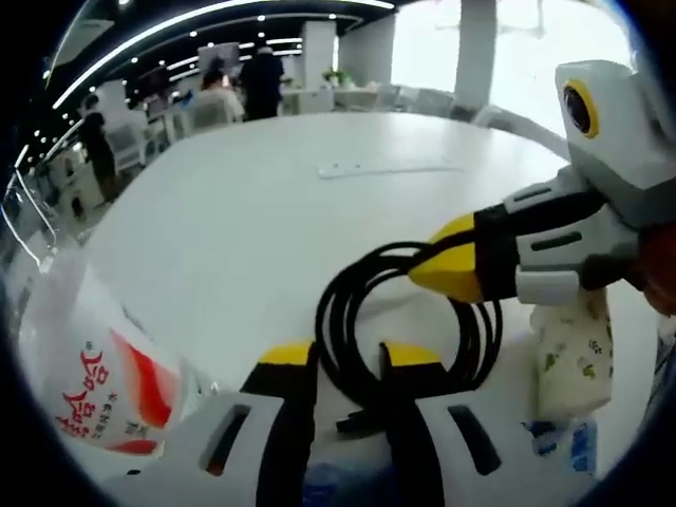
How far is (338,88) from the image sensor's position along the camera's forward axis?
8.076ft

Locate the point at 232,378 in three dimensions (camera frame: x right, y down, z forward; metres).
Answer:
(-0.069, 0.079, 0.105)

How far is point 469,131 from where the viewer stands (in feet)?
2.42

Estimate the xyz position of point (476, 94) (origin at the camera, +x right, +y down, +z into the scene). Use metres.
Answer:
(1.609, -1.904, 1.938)

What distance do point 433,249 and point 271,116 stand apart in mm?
2548

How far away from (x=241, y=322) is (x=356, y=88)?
339.9 cm

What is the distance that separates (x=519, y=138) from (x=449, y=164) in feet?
3.97

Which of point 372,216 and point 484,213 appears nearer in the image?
point 484,213

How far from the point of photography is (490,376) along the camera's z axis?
0.11 metres

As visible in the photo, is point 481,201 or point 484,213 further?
point 481,201

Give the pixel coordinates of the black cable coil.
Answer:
(407, 318)

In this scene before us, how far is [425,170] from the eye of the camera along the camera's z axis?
0.34 metres

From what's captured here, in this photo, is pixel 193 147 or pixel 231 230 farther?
pixel 193 147

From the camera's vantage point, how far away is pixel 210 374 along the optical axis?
10.5 centimetres

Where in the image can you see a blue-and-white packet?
(548, 449)

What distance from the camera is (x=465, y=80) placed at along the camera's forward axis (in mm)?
1990

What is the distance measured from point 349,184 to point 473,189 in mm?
195

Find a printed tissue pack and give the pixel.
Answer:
(570, 354)

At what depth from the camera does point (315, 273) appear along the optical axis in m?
0.17

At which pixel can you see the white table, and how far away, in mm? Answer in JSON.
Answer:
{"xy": [243, 211], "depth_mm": 233}

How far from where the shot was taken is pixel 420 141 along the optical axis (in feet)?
1.58
